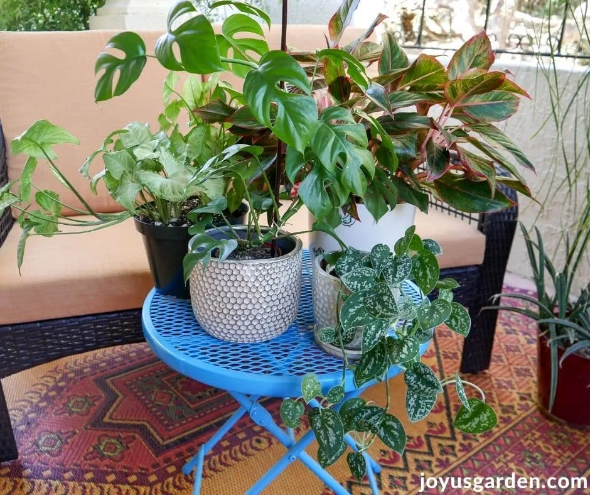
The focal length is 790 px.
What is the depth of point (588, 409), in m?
1.74
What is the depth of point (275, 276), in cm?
120.3
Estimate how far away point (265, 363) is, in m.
1.21
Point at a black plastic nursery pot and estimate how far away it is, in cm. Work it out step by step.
Location: (172, 252)
Endpoints: (152, 272), (243, 203)
Apparent size = √((243 - 152)² + (272 - 203)²) = 114 px
Physical size ≈ 19.6 cm
Depth = focal length · physical size / apparent size = 790 · 19.6 / 114 = 135.8 cm
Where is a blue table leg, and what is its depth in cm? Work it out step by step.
Location: (208, 447)
Endpoints: (193, 492), (240, 406)
Apparent size = √((240 - 193)² + (492 - 406)²) = 98 px
Physical size ≈ 19.0 cm
Depth = focal length · physical size / apparent size = 790 · 19.0 / 98 = 153.2 cm
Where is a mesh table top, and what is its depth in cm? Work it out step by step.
Location: (245, 359)
Endpoints: (147, 338), (423, 351)
Apparent size = √((423 - 147)² + (351 - 338)²) = 276 px
Physical size ≈ 43.0 cm
Depth = focal length · physical size / apparent size = 790 · 43.0 / 276 = 123.1 cm
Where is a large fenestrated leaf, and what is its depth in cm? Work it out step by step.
Location: (287, 103)
Endpoints: (262, 55), (304, 148)
Apparent size = √((304 - 262)² + (148 - 55)²) = 102 px
Physical size ≈ 13.0 cm
Depth = focal length · physical size / apparent size = 790 · 13.0 / 102 = 100.7 cm
